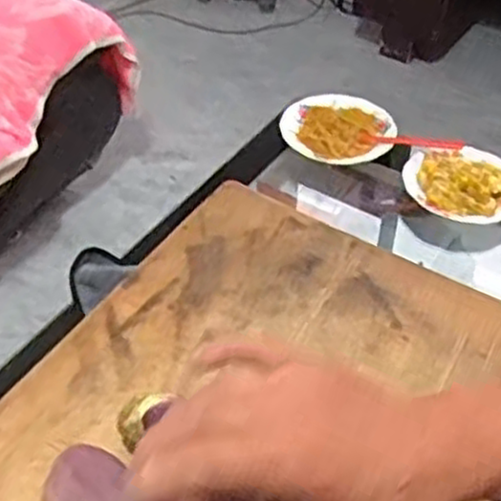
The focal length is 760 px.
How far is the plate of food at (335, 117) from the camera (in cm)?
138.9
